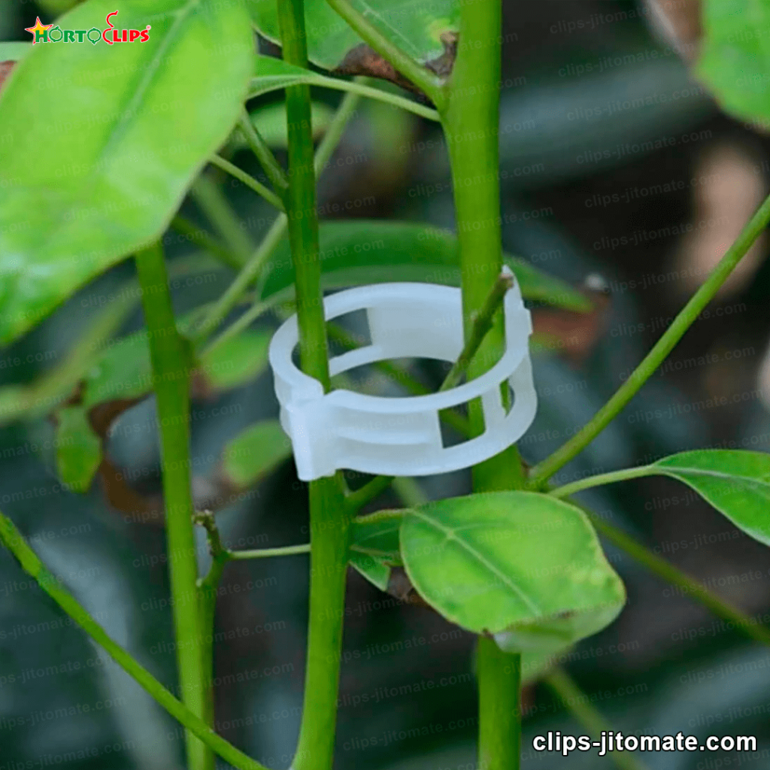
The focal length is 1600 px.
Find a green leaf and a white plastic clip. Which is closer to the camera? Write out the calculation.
Green leaf: pixel (404, 261), depth: about 19.8 cm
White plastic clip: pixel (410, 416), depth: about 14.7 cm
Comparison: 14.7 < 19.8
Closer to the camera: white plastic clip
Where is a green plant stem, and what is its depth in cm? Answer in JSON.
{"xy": [270, 242], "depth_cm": 19.9}
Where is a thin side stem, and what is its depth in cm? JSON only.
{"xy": [369, 94], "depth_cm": 14.7}
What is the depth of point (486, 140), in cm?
14.3
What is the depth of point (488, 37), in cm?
14.0
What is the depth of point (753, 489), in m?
0.158
